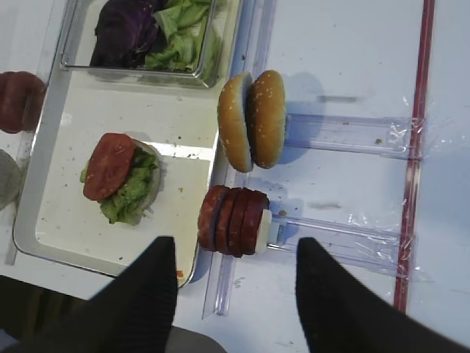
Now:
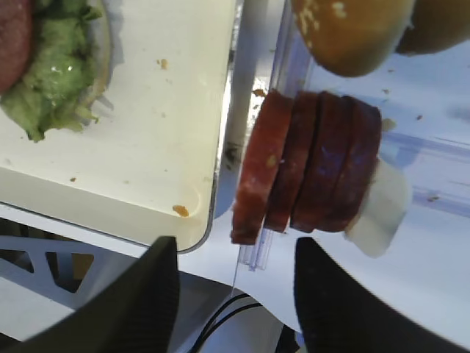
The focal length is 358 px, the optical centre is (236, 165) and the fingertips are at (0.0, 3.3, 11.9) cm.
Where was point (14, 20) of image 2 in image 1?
[123, 166]
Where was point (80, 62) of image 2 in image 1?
[145, 183]
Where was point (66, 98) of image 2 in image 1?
[135, 199]
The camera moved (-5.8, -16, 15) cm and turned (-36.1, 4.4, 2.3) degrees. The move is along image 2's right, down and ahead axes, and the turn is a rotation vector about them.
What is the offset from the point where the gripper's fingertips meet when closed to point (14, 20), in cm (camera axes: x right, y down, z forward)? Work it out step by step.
In image 1: (123, 166)
Lens distortion: small
Corrected for the turn = (123, 166) rotated by (36.1, -4.4, -2.3) degrees = (55, -92)
Disparity in y = -92 - 20 = -112 px
Pixels from centre = -92 - 165 = -257 px
Depth = (focal length * move down - pixels from centre * move ahead) / disparity = (358 * (-16) - (-257) * 15) / (-112) = (-5728 - (-3855)) / (-112) = -1873 / (-112) = 16.7 cm
Right of the camera = (x - centre x) * depth / focal length = (14 - 236) * 16.7 / 358 = -10.4 cm
Down from the camera = (y - centre y) * depth / focal length = (20 - 165) * 16.7 / 358 = -6.8 cm
From the fingertips = (right, down, depth) - fingertips = (-10.4, -6.8, 16.7) - (0.0, 3.3, 11.9) = (-10.4, -10.1, 4.8) cm
Is that point where the fingertips would close? no
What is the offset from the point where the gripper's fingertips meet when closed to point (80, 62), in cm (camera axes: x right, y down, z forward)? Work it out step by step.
In image 1: (145, 183)
Lens distortion: small
Corrected for the turn = (145, 183) rotated by (36.1, -4.4, -2.3) degrees = (89, -67)
Disparity in y = -67 - 62 = -129 px
Pixels from centre = -67 - 165 = -232 px
Depth = (focal length * move down - pixels from centre * move ahead) / disparity = (358 * (-16) - (-232) * 15) / (-129) = (-5728 - (-3480)) / (-129) = -2248 / (-129) = 17.4 cm
Right of the camera = (x - centre x) * depth / focal length = (80 - 236) * 17.4 / 358 = -7.6 cm
Down from the camera = (y - centre y) * depth / focal length = (62 - 165) * 17.4 / 358 = -5.0 cm
From the fingertips = (right, down, depth) - fingertips = (-7.6, -5.0, 17.4) - (0.0, 3.3, 11.9) = (-7.6, -8.3, 5.5) cm
Is that point where the fingertips would close? no
